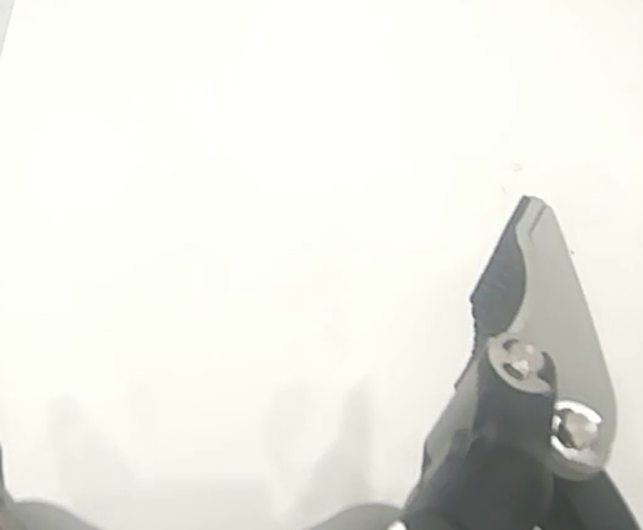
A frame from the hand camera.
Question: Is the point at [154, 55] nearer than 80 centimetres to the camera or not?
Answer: yes

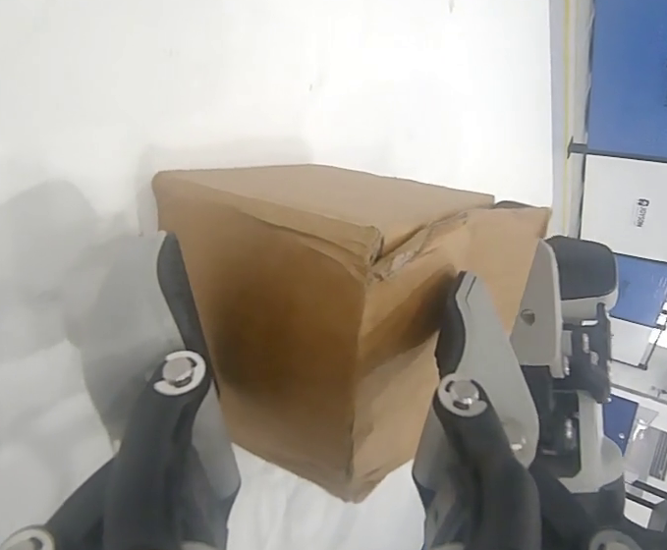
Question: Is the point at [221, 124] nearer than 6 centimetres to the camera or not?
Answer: no

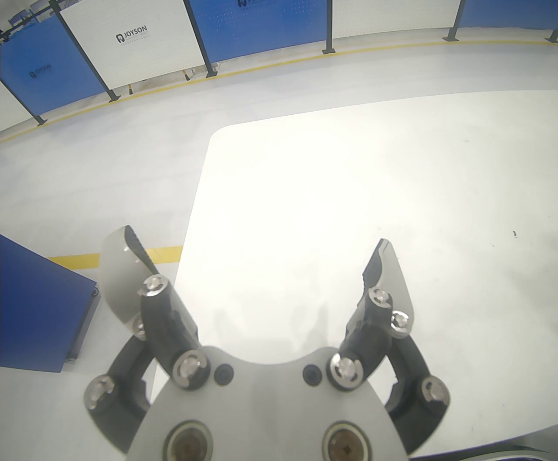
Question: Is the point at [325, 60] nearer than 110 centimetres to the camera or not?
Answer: no

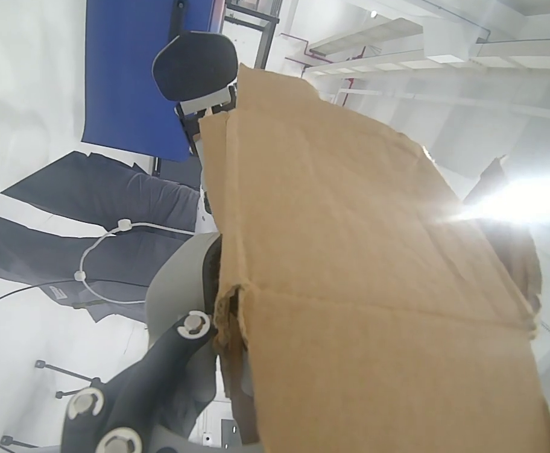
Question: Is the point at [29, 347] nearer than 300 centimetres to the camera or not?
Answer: yes

